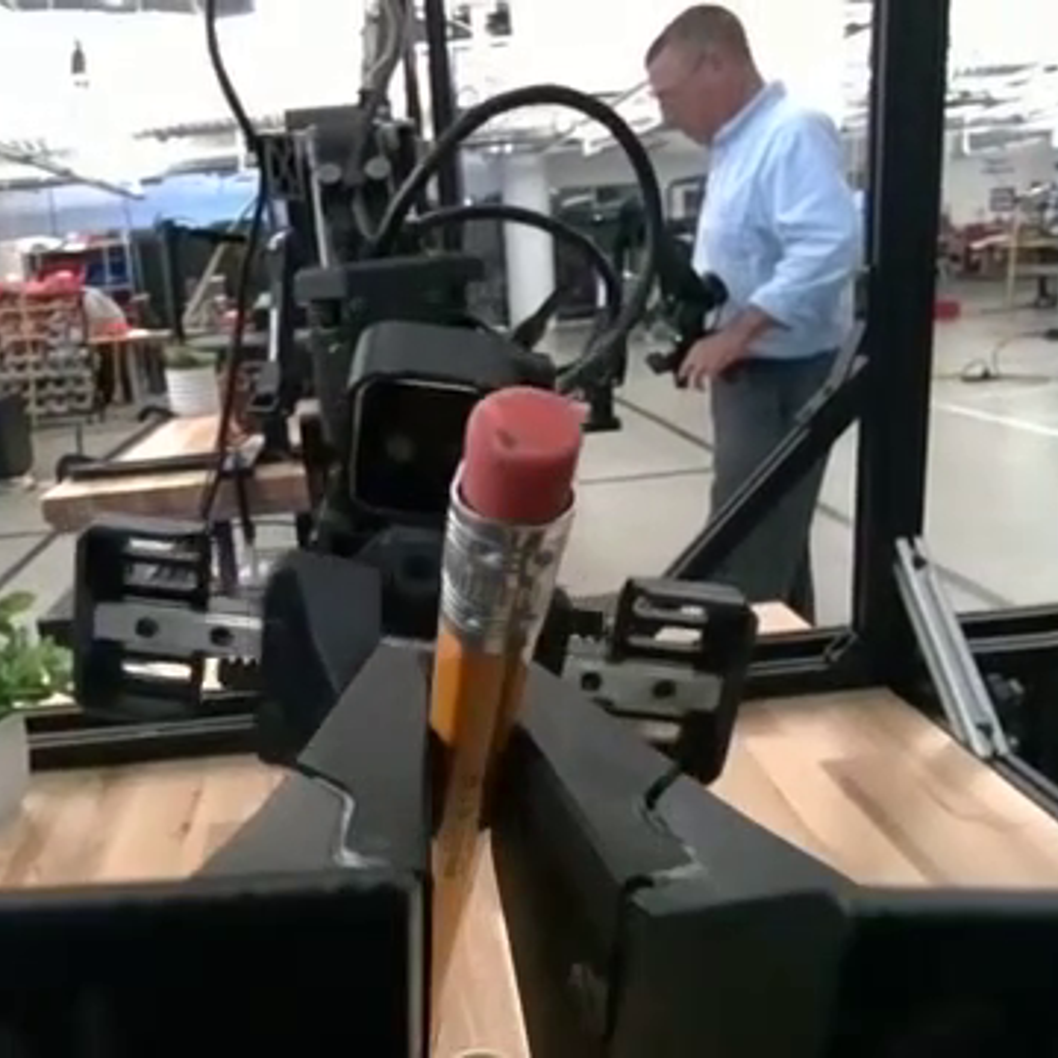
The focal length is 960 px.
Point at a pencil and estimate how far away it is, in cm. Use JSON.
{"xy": [512, 498], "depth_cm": 7.3}
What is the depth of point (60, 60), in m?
4.276
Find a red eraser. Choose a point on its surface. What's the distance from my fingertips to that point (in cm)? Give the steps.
Where the fingertips would meet: at (485, 703), depth ≈ 11.0 cm
Red eraser: at (524, 421), depth ≈ 7.2 cm
Forward = object depth - fingertip depth = 7.2 - 11.0 = -3.8 cm
Right of the fingertips ≈ 0.0 cm
Down from the fingertips ≈ -2.8 cm
Distance = √(forward² + right² + down²) = √((-3.8)² + 0.0² + (-2.8)²) = 4.7 cm
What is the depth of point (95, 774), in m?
0.666
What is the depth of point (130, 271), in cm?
473.9
